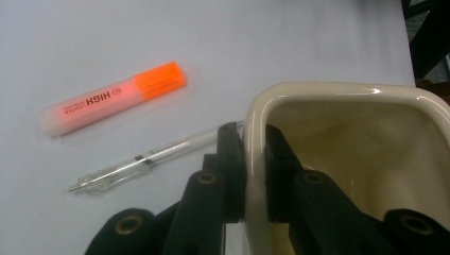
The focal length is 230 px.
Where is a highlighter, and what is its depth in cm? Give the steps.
Position in the image: (85, 108)
Edge pixels: (39, 127), (179, 71)
Size in the image = sqrt((179 - 39)^2 + (127 - 71)^2) = 151 px
True size: about 12.2 cm
Depth = focal length * true size / size in the image = 230 * 12.2 / 151 = 18.6 cm
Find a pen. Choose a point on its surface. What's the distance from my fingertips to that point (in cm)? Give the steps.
Where the fingertips would meet: at (246, 140), depth: about 11.2 cm
Pen: at (98, 182), depth: about 17.2 cm
Forward = object depth - fingertip depth = 17.2 - 11.2 = 6.0 cm
Right of the fingertips: about -10.6 cm
Down from the fingertips: about 3.5 cm
Total distance = sqrt(forward^2 + right^2 + down^2) = sqrt(6.0^2 + (-10.6)^2 + 3.5^2) = 12.7 cm
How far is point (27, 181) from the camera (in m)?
0.174
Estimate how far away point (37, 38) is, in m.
0.226
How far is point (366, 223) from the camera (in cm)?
5.3
